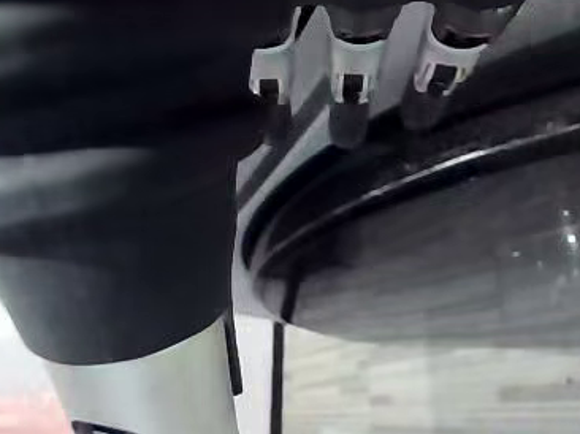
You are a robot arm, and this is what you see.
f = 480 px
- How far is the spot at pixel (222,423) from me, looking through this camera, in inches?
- It's 3.1 inches away.
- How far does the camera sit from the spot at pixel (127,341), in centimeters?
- The depth is 6.5 centimeters.
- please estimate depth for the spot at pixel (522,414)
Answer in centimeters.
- The spot at pixel (522,414) sits about 80.1 centimeters away.
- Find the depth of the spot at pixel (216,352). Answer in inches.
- The spot at pixel (216,352) sits about 3.0 inches away.
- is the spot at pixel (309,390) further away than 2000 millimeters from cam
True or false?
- false
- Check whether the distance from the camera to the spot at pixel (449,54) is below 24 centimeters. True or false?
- true
